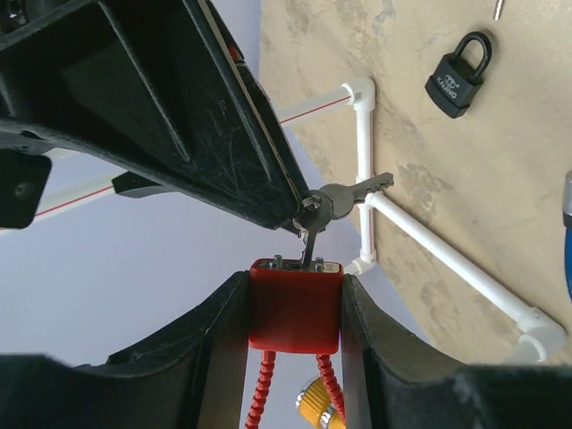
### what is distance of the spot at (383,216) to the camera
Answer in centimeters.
Somewhere near 70.9 cm.

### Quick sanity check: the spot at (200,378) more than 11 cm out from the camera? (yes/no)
no

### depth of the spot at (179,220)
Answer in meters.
0.853 m, roughly.

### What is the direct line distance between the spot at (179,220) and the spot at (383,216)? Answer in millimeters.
It's about 438 mm.

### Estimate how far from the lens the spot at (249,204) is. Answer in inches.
About 4.6 in from the camera.

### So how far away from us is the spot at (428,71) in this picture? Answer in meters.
Around 0.464 m.

